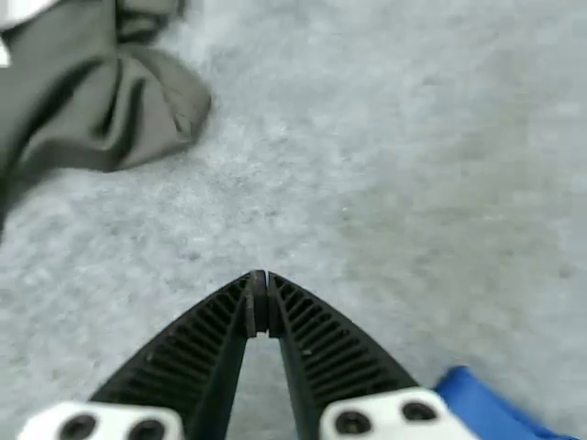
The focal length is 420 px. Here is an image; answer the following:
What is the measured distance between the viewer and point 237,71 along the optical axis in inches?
6.70

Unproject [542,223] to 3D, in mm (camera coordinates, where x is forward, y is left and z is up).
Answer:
(205, -128, -4)

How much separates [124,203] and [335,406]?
5.31 inches

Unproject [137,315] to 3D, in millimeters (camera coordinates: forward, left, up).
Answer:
(190, 66, -46)

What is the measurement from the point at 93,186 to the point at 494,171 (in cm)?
17.9

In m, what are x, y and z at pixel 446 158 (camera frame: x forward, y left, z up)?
(0.191, -0.075, 0.026)

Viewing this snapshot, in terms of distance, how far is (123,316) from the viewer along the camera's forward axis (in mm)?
190

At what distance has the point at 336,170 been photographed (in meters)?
0.185

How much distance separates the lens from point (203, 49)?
166 mm

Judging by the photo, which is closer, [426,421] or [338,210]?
[426,421]

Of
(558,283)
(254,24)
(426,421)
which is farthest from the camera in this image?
(558,283)

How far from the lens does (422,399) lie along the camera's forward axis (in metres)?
0.076

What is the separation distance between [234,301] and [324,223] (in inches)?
3.40

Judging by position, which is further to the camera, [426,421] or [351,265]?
[351,265]

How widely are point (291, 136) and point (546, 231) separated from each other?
0.136m

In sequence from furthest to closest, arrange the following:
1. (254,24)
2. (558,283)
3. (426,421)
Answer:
(558,283), (254,24), (426,421)

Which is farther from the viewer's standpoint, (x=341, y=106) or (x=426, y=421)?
(x=341, y=106)

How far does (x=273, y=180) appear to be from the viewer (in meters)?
0.183

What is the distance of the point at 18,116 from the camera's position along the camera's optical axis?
15.5 centimetres

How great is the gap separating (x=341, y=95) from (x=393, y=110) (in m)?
0.024

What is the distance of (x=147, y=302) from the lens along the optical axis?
18.9 centimetres

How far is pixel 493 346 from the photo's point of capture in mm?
220
